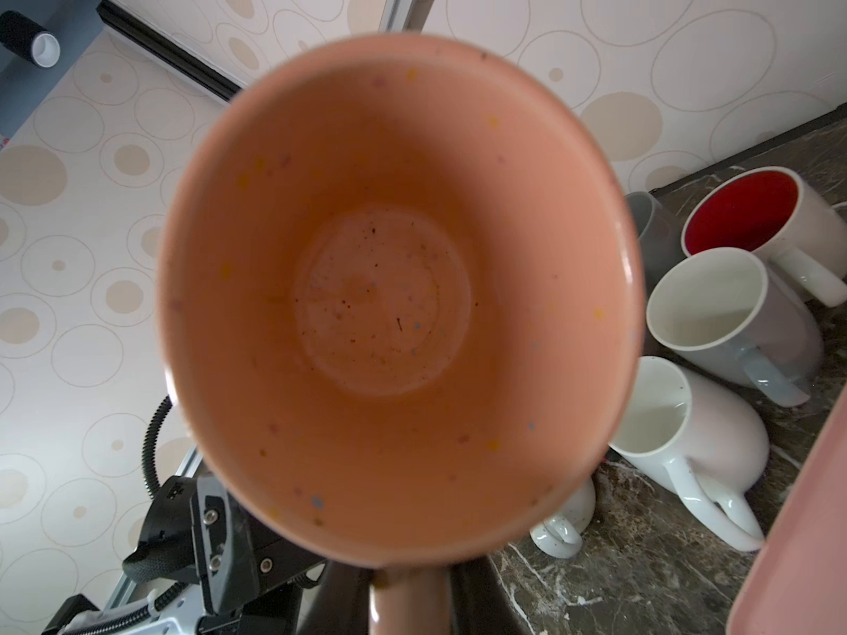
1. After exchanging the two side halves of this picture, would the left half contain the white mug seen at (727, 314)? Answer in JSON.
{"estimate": "yes"}
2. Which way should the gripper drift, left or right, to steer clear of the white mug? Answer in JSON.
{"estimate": "left"}
